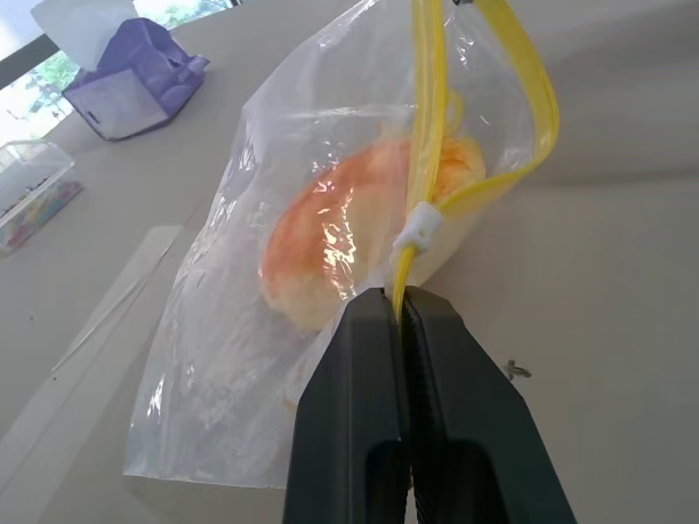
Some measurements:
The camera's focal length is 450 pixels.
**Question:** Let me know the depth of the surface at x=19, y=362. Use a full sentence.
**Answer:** Relative to the camera, the surface at x=19, y=362 sits at a depth of 25.4 cm.

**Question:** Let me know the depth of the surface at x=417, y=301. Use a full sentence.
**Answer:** Relative to the camera, the surface at x=417, y=301 sits at a depth of 8.3 cm.

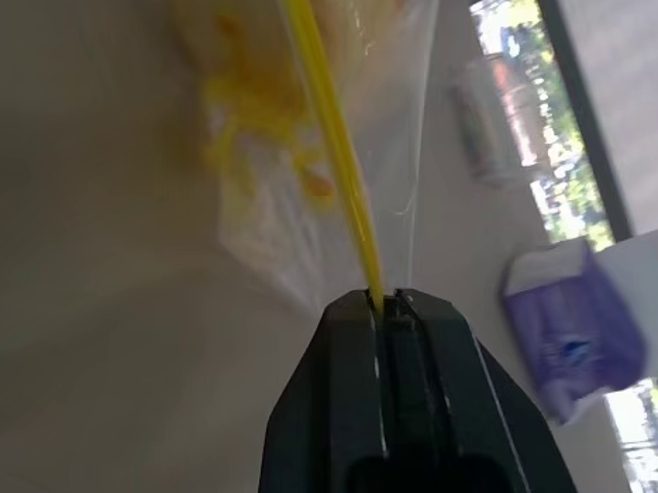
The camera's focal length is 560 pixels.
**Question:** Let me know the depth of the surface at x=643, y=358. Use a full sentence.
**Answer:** Relative to the camera, the surface at x=643, y=358 sits at a depth of 40.2 cm.

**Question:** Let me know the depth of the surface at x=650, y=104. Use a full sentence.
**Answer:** Relative to the camera, the surface at x=650, y=104 sits at a depth of 76.5 cm.

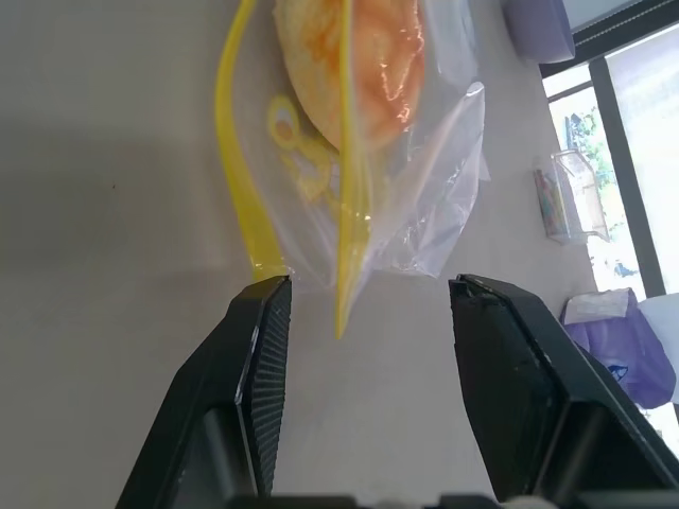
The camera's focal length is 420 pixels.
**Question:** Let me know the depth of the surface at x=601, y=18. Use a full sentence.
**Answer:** Relative to the camera, the surface at x=601, y=18 sits at a depth of 76.3 cm.

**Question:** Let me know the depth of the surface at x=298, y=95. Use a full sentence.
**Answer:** Relative to the camera, the surface at x=298, y=95 sits at a depth of 15.7 cm.

